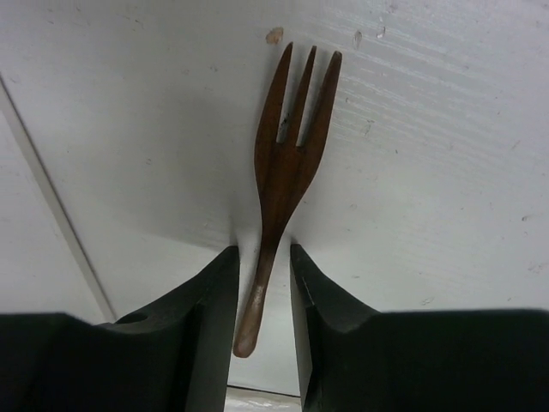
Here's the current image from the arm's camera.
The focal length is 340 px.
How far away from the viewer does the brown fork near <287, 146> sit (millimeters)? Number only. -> 115
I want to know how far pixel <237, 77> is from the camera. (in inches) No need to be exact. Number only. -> 4
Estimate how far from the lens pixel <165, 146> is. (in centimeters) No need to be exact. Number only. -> 12
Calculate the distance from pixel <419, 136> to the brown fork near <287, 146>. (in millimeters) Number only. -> 46
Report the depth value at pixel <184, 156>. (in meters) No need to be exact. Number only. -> 0.12
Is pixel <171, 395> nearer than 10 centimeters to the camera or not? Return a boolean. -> True
